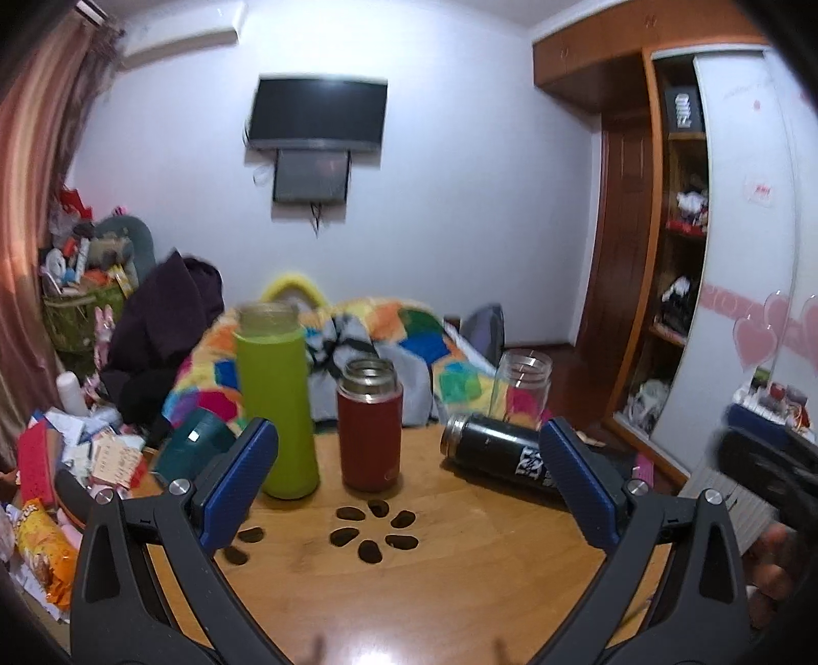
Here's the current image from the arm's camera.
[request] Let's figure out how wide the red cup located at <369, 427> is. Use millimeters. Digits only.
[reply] 56
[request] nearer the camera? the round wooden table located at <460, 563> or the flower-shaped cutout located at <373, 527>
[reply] round wooden table
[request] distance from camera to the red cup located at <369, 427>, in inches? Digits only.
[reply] 10.1
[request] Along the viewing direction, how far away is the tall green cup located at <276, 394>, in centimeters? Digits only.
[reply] 22.6
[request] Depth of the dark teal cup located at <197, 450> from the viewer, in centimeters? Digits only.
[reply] 22.2
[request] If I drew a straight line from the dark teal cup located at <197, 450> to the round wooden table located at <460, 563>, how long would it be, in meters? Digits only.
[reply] 0.246
